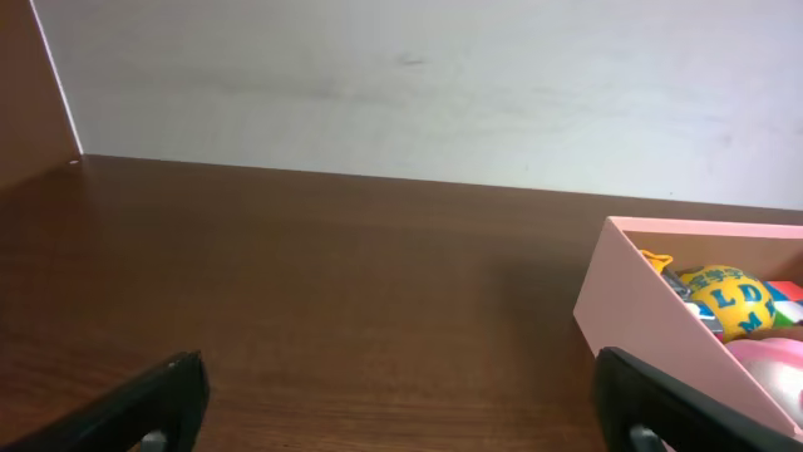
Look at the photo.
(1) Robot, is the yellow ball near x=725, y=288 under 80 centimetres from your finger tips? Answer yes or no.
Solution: Yes.
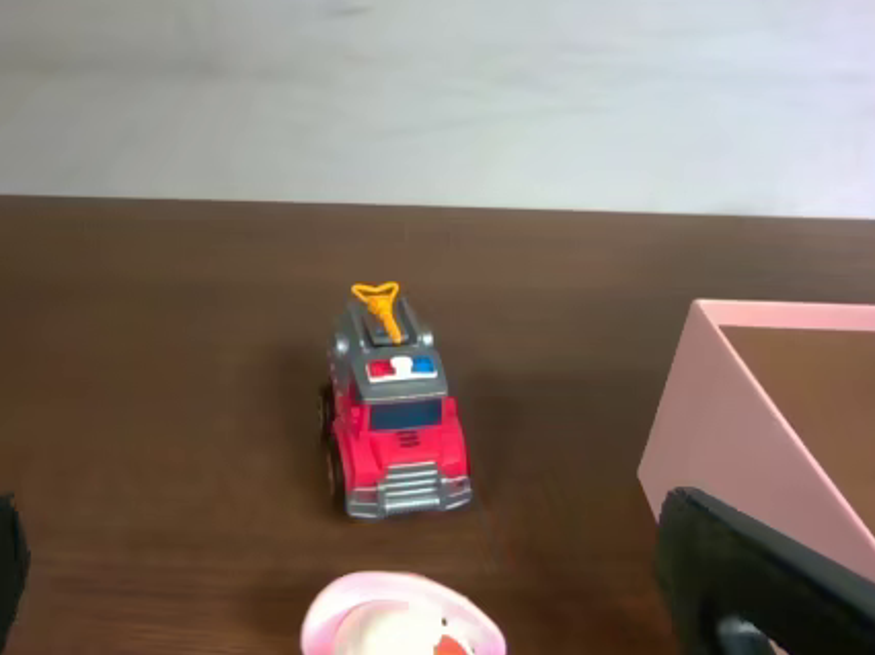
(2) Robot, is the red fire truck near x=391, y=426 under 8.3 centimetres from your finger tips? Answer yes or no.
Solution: No.
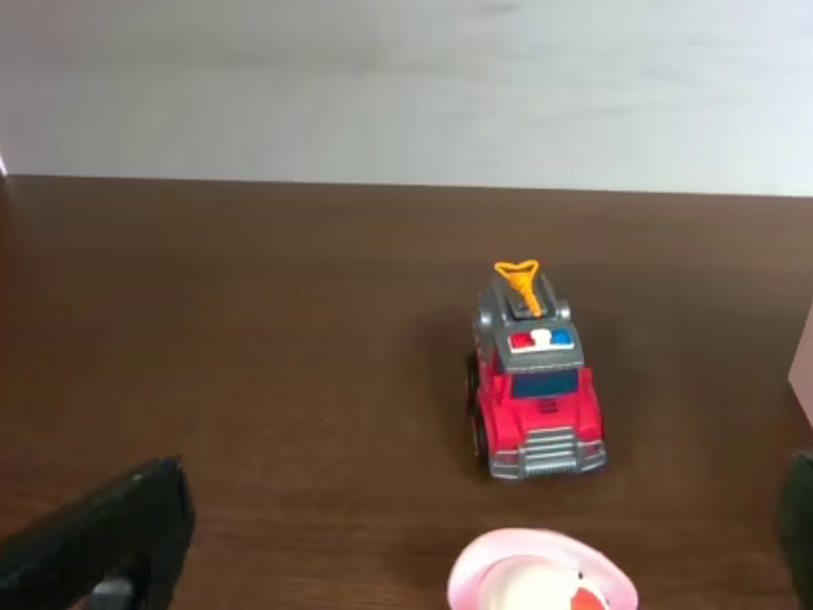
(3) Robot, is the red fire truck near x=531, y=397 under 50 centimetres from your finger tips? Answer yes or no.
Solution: Yes.
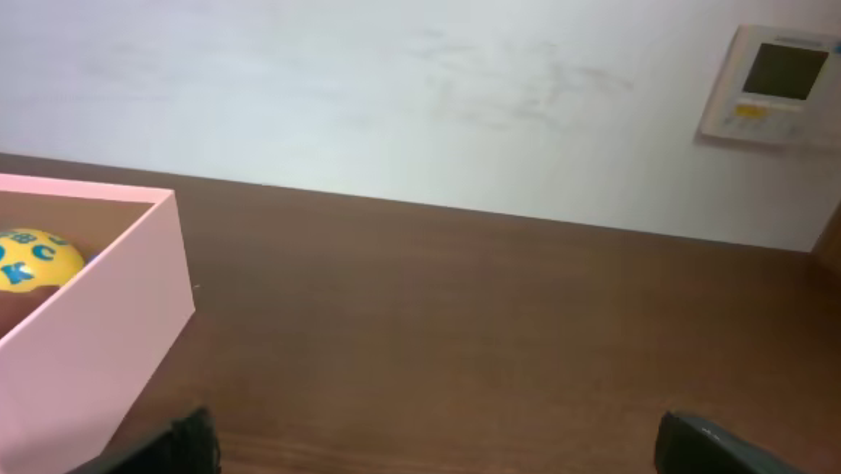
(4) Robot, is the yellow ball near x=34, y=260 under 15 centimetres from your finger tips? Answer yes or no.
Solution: No.
